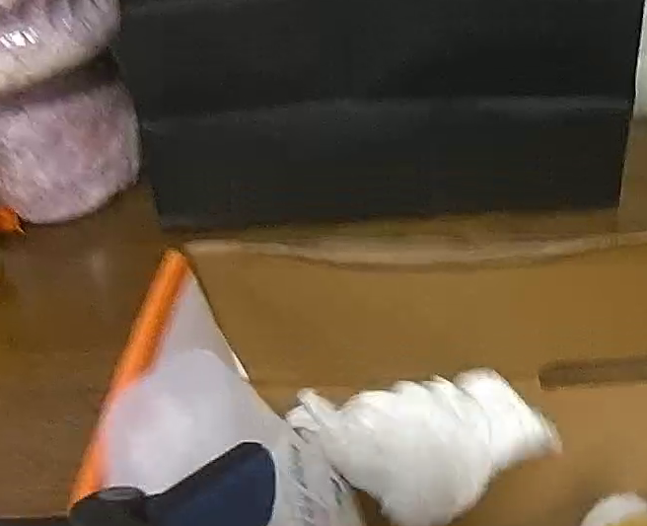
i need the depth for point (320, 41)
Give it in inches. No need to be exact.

14in

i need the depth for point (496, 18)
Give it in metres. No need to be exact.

0.33m

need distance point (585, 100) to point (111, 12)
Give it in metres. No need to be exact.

0.26m

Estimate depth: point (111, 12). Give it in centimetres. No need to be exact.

38cm

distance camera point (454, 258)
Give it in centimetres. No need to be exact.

26cm

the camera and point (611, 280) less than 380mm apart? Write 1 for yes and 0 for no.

1

